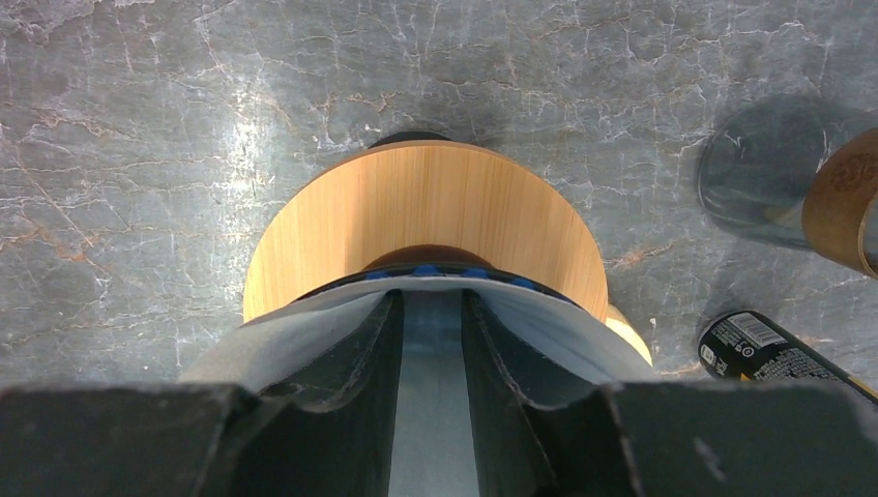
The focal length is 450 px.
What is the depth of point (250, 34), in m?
0.240
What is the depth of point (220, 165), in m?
0.264
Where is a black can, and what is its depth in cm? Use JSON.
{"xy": [748, 349], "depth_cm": 28.8}
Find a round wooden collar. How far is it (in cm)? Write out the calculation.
Pixel: (428, 192)
Opposite edges: (266, 230), (588, 231)
Size in pixels = sqrt((588 - 266)^2 + (231 - 230)^2) = 322 px
Physical size ≈ 9.8 cm
Depth = focal length * physical size / size in pixels = 450 * 9.8 / 322 = 13.7 cm
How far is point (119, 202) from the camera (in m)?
0.268
